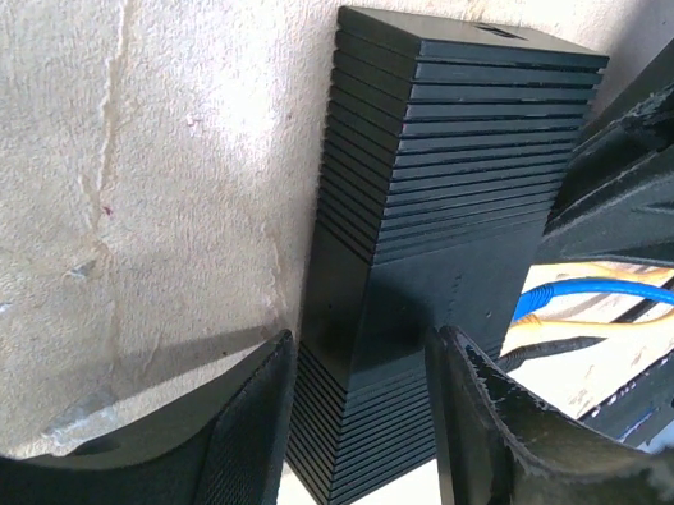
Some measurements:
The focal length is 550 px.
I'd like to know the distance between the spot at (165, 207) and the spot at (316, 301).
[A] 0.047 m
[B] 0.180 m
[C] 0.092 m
A
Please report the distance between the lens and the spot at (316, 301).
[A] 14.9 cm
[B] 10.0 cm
A
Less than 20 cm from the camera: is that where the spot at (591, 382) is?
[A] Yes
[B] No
B
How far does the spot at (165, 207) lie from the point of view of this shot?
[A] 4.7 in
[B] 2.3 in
A
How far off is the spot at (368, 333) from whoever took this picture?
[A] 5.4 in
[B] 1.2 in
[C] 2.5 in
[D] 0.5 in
A
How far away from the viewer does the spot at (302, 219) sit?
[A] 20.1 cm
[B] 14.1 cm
B
